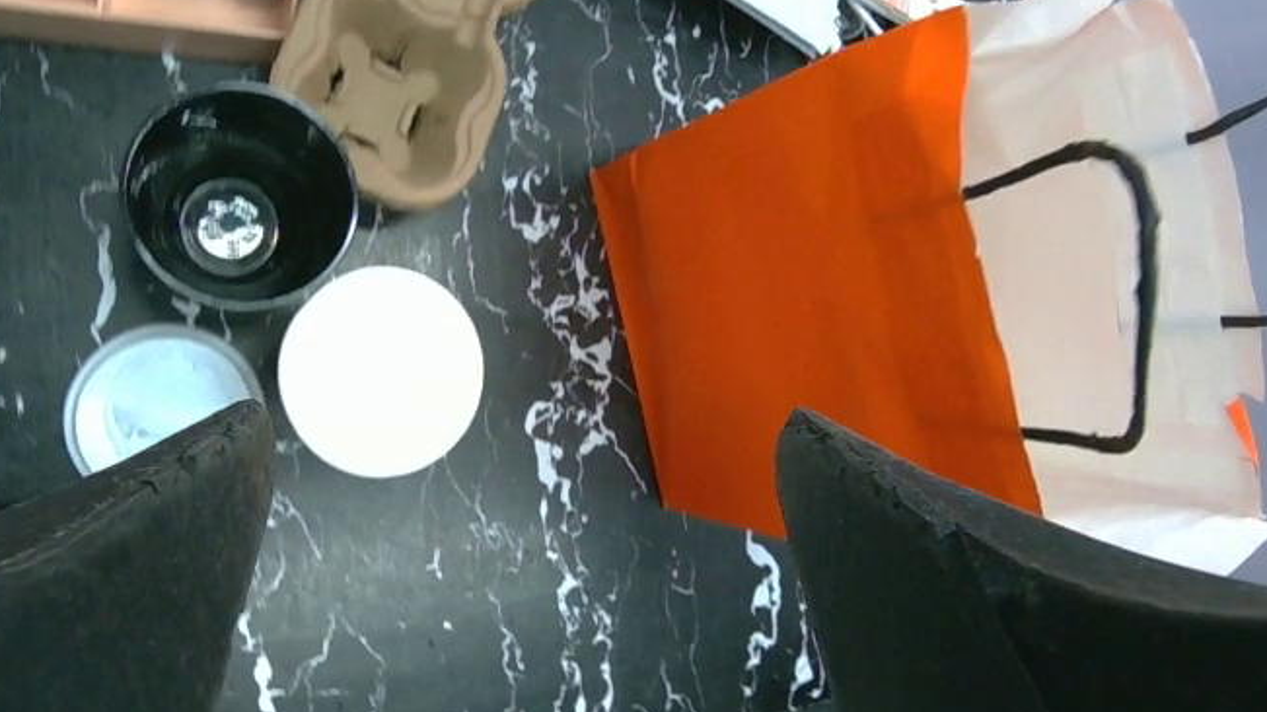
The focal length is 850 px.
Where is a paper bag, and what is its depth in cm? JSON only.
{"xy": [925, 248], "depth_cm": 28.1}
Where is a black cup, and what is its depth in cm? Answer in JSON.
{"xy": [238, 181], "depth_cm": 40.8}
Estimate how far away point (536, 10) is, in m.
0.494
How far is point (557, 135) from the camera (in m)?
0.497
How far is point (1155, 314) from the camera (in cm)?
34.7
